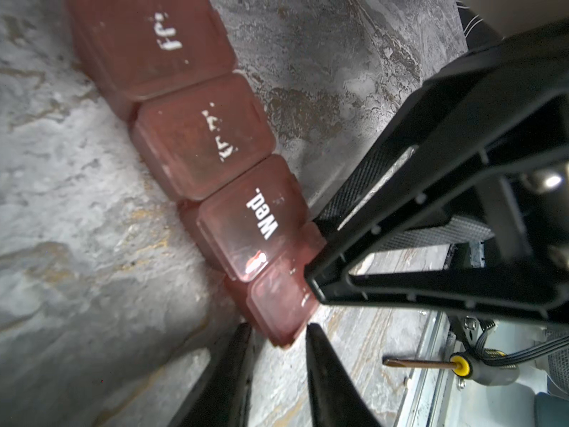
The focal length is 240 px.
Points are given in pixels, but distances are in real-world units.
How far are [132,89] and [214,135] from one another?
0.02m

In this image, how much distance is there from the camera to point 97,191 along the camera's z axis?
7.2 centimetres

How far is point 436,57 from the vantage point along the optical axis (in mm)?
278

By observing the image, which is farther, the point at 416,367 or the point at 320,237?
the point at 416,367

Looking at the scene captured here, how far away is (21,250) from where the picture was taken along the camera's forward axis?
0.06 m

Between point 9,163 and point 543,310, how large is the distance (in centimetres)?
14.8

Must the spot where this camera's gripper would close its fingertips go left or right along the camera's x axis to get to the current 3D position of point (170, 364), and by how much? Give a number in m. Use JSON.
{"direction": "left", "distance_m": 0.036}

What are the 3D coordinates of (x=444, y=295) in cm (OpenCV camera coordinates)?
(4.9, 2.4, 7.6)

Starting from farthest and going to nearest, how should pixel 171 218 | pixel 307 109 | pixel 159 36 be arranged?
pixel 307 109 > pixel 171 218 > pixel 159 36

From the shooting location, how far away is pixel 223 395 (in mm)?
67

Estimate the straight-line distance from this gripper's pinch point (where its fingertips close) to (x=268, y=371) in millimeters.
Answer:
22

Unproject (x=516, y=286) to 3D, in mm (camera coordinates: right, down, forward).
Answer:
(67, 20, 72)

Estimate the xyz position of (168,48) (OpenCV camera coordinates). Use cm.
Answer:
(-3.3, -4.3, 6.4)

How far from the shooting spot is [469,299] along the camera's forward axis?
0.07 metres

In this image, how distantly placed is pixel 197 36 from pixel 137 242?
0.208 feet

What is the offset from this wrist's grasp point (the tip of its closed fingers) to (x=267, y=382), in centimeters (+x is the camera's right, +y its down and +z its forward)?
(-0.5, 2.2, 1.0)

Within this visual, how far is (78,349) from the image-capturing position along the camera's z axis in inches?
2.69

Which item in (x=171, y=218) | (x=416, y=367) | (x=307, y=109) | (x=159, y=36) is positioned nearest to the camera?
(x=159, y=36)

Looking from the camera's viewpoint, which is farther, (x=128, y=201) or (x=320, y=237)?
(x=320, y=237)

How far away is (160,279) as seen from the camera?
8.2cm

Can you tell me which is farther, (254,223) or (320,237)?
(320,237)

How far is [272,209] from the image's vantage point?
8.5 centimetres

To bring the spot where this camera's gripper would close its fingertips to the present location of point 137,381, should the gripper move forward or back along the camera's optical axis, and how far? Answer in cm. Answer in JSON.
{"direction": "back", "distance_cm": 2.0}

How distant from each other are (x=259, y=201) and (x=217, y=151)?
0.02 m

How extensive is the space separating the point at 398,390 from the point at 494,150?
7.01 inches

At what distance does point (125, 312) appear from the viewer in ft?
0.25

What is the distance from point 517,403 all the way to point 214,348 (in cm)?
49.9
